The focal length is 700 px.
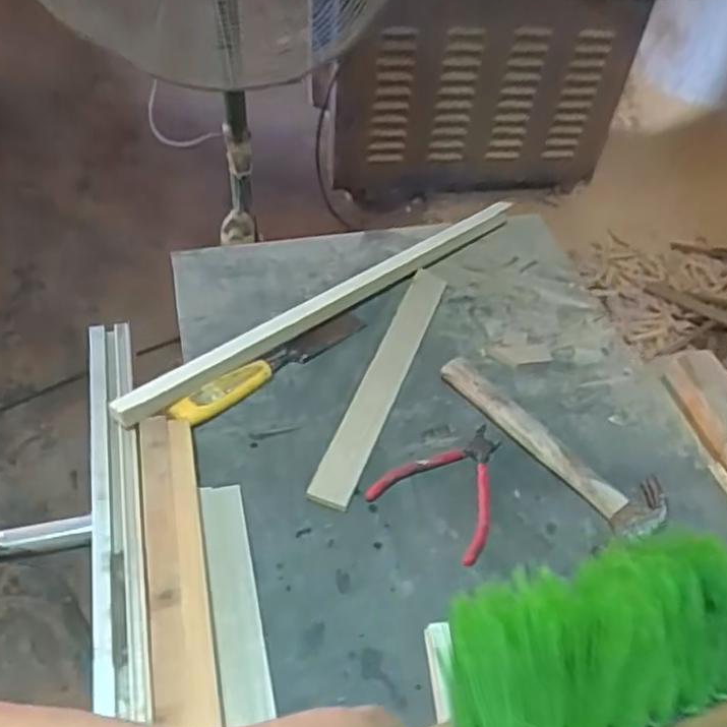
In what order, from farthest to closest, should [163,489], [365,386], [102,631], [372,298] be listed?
[372,298]
[365,386]
[163,489]
[102,631]

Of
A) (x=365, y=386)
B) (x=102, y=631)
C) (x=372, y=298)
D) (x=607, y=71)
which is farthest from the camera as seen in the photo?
(x=607, y=71)

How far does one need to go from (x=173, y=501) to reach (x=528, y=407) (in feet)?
1.226

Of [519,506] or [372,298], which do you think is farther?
[372,298]

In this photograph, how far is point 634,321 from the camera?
79.00 inches

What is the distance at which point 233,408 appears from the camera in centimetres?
70.6

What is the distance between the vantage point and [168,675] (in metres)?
0.513

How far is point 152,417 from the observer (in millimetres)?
657

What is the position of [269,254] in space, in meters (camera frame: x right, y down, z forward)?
(-0.117, -0.135, 0.880)

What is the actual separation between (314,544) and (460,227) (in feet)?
1.550

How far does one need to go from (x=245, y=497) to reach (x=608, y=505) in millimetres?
333

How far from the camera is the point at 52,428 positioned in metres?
1.688

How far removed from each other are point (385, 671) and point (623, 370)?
0.427 metres

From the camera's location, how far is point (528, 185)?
8.149 feet

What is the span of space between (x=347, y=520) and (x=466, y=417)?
173mm

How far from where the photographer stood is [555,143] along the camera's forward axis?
2352 millimetres

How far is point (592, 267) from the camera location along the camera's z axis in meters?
2.141

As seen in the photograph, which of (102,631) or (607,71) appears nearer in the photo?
(102,631)

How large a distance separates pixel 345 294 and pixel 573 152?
5.706 ft

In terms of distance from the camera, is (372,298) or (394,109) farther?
(394,109)

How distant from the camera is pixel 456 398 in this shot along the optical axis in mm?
734

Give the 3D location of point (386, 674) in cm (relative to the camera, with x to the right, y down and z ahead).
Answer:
(1.8, 24.5, 54.0)

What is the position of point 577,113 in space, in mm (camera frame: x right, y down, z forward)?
(697, -814, 2293)
